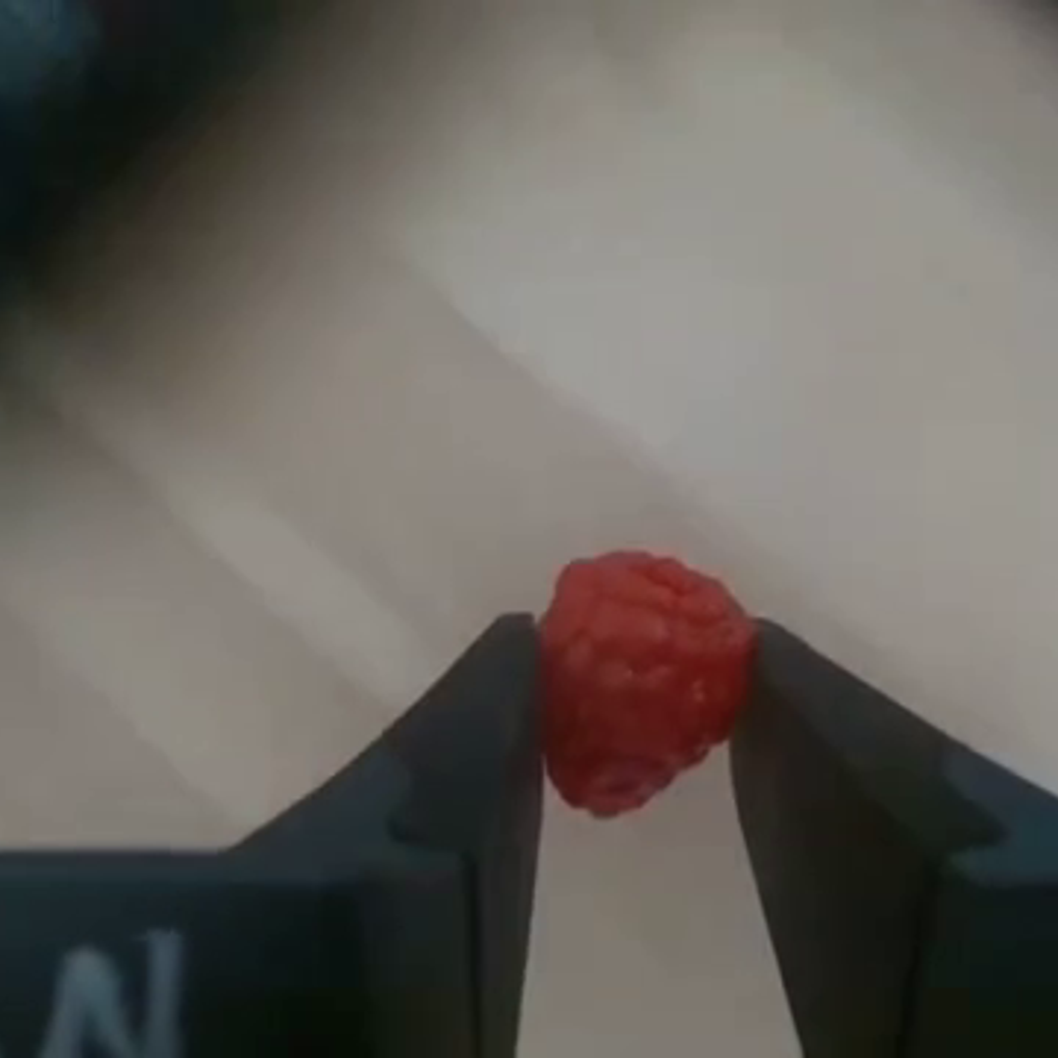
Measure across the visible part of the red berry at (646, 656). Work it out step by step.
Actual size ≈ 2.4 cm
Opposite edges: (646, 553), (646, 797)
Size in the image = 797 - 553 = 244 px
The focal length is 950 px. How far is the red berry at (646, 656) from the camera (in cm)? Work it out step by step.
Distance from the camera = focal length × actual size / size in the image = 950 × 2.4 / 244 = 9.3 cm
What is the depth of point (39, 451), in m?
0.165
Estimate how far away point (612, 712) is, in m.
0.090
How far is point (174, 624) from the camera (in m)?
0.160
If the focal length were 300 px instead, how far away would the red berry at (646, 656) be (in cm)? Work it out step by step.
Distance from the camera = focal length × actual size / size in the image = 300 × 2.4 / 244 = 3.0 cm
